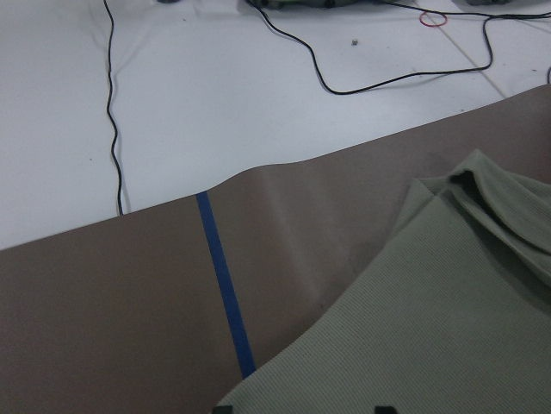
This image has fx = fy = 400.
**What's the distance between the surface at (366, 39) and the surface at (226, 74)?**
Approx. 9 inches

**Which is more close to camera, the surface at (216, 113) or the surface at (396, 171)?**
The surface at (396, 171)

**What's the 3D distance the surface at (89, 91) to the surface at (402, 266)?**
Approx. 21 inches

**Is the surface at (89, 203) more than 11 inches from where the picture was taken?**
Yes

